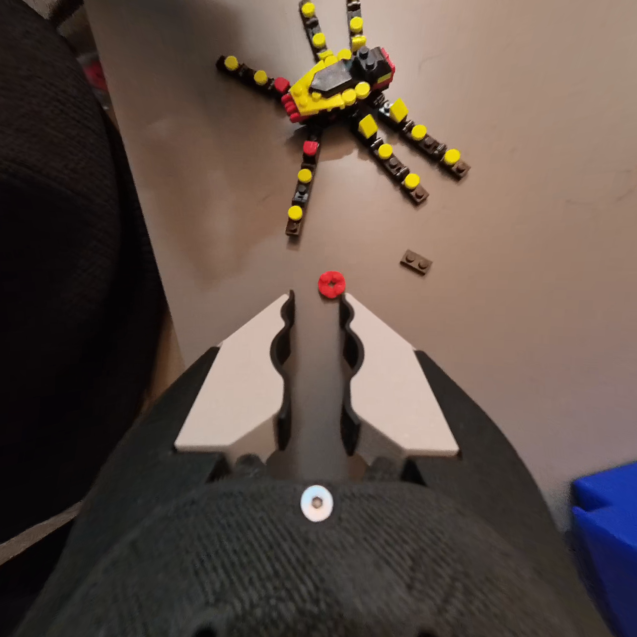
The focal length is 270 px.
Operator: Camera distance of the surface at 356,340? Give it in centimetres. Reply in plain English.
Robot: The depth of the surface at 356,340 is 10.0 cm.
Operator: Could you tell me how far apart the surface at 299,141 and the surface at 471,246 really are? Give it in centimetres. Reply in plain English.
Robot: Between the surface at 299,141 and the surface at 471,246, the distance is 12.5 cm.
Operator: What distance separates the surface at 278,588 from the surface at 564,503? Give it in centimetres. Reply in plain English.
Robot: The segment joining the surface at 278,588 and the surface at 564,503 has a length of 16.9 cm.
